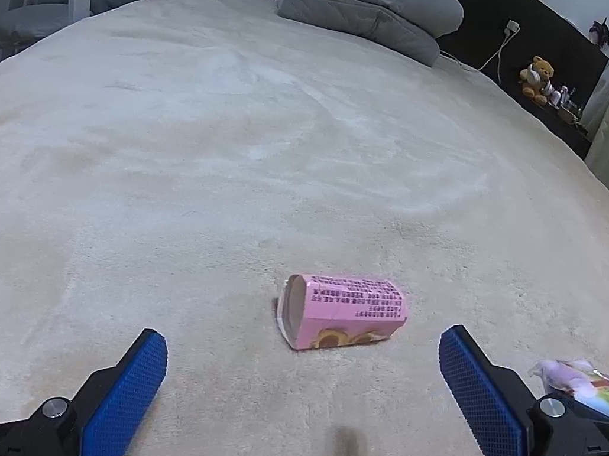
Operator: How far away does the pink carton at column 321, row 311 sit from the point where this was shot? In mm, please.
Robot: The depth is 168 millimeters.
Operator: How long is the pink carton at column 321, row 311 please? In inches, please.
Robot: It comes to about 2.7 inches.
